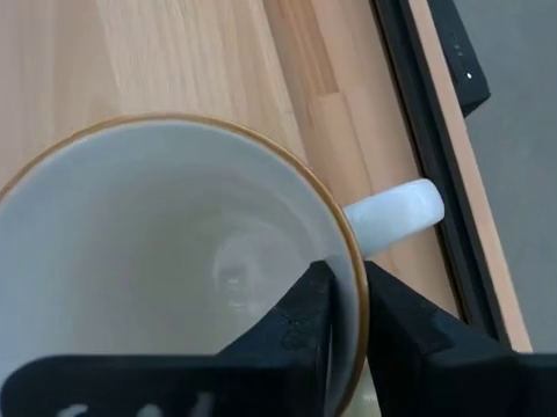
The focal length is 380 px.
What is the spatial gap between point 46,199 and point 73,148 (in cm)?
1.6

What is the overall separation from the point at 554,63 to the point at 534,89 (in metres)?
0.11

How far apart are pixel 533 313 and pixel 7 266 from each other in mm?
1230

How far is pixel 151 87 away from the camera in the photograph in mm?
217

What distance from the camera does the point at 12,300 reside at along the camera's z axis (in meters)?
0.10

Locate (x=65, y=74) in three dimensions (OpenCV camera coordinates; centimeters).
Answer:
(-11.7, -7.4, 22.0)

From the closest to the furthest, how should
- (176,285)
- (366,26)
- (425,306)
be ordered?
1. (425,306)
2. (176,285)
3. (366,26)

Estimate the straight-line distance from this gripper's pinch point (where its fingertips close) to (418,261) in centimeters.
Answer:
15.5

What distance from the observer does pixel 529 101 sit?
107.2 cm

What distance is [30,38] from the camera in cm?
22.3

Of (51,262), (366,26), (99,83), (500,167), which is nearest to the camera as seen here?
(51,262)

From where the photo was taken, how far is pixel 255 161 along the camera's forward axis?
0.322ft

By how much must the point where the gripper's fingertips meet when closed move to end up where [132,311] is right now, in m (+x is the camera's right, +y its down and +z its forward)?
(-0.065, 0.013, 0.014)

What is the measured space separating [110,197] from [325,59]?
0.20 metres

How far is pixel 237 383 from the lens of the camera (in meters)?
0.04

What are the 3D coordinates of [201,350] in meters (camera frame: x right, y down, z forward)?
(-0.026, 0.048, 0.130)

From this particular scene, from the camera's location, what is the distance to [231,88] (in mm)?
216

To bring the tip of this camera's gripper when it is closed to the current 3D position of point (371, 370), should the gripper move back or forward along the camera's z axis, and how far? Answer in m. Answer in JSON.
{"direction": "back", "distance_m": 0.018}

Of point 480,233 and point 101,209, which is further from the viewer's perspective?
point 480,233

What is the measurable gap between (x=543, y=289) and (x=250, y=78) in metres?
1.15

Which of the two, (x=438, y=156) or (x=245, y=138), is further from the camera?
(x=438, y=156)

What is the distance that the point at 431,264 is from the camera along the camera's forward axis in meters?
0.24

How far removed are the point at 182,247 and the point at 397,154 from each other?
17.3 centimetres

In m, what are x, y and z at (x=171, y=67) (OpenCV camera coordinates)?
(-0.060, -0.079, 0.218)

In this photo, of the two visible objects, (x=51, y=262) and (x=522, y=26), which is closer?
(x=51, y=262)

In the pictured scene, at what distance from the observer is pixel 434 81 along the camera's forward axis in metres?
0.24

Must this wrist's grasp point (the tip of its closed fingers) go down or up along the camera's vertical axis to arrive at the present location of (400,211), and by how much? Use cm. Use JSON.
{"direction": "up", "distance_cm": 1.8}
